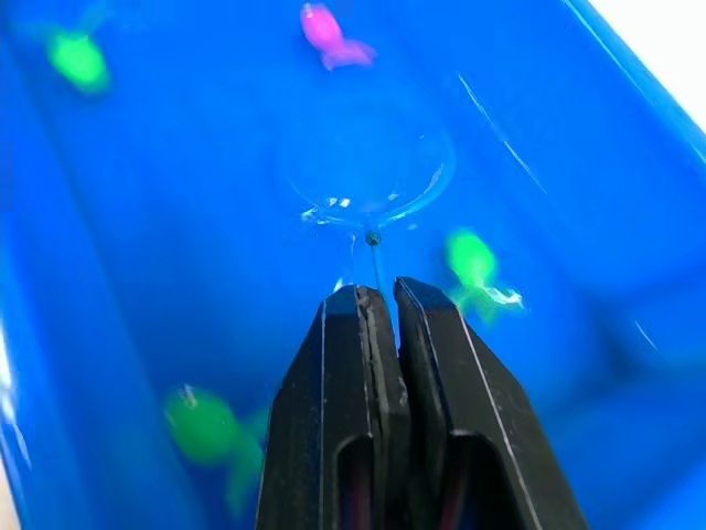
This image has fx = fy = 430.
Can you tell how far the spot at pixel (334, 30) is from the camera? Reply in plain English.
It's about 189 mm away.

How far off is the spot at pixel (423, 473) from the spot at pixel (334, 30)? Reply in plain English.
Somewhere around 184 mm.

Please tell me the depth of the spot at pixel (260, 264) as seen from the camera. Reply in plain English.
150 mm.

